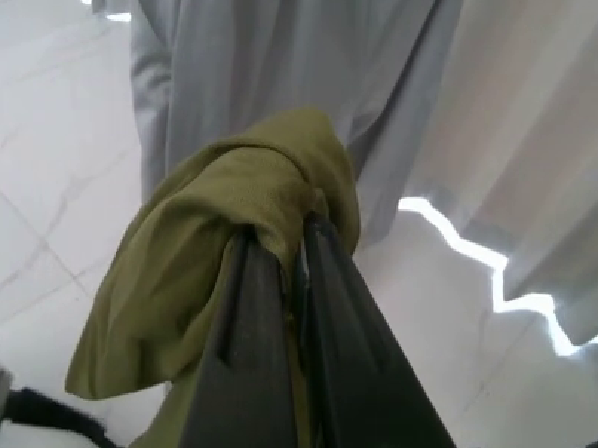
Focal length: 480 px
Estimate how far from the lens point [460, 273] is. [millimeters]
About 1277mm
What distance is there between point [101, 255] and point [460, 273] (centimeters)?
About 89.3cm
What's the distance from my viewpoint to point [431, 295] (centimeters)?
About 121.3cm
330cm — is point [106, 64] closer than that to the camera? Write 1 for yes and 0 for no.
1
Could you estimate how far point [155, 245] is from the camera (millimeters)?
About 147mm
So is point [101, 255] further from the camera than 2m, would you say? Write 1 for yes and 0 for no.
0
